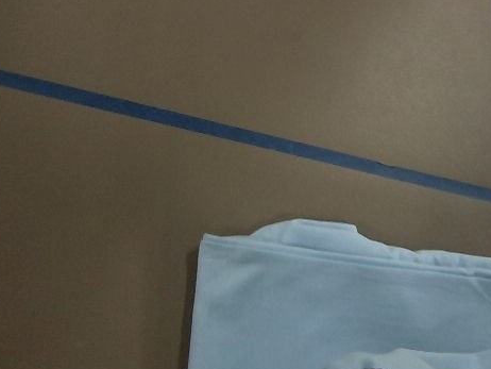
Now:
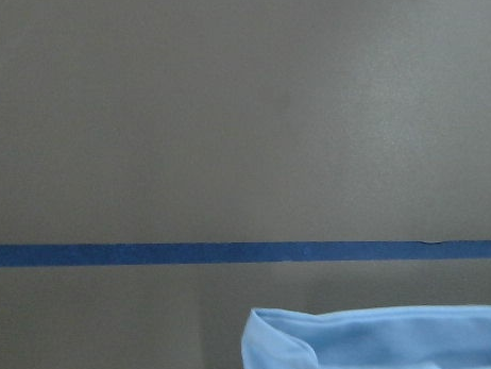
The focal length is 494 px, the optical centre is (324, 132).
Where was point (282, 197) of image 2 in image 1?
[278, 104]
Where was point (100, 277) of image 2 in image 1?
[133, 126]
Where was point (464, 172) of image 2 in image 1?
[426, 122]
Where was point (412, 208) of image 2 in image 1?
[378, 137]
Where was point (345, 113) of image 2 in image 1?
[342, 56]
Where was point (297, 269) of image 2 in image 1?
[278, 157]
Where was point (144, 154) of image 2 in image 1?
[181, 50]
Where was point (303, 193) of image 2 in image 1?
[295, 105]
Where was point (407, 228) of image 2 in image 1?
[370, 150]
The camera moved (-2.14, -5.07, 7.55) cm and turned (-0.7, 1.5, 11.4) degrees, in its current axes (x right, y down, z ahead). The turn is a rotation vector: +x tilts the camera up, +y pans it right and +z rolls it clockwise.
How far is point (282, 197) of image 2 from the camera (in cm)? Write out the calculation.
Same point in image 1: (278, 104)
Lens distortion: small
Corrected for the turn = (278, 104) rotated by (0.7, -1.5, -11.4) degrees = (260, 109)
Disparity in y = 109 − 197 = -88 px
Pixels from centre = 109 − 132 = -23 px
Depth = (focal length × move down − pixels from centre × move ahead) ÷ disparity = (494 × (-5.07) − (-23) × 7.55) ÷ (-88) = (-2504.58 − (-173.65)) ÷ (-88) = -2330.93 ÷ (-88) = 26.5 cm
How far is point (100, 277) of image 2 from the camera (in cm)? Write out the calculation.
Same point in image 1: (133, 126)
Lens distortion: small
Corrected for the turn = (133, 126) rotated by (0.7, -1.5, -11.4) degrees = (120, 159)
Disparity in y = 159 − 277 = -118 px
Pixels from centre = 159 − 132 = 27 px
Depth = (focal length × move down − pixels from centre × move ahead) ÷ disparity = (494 × (-5.07) − 27 × 7.55) ÷ (-118) = (-2504.58 − 203.85) ÷ (-118) = -2708.43 ÷ (-118) = 23.0 cm
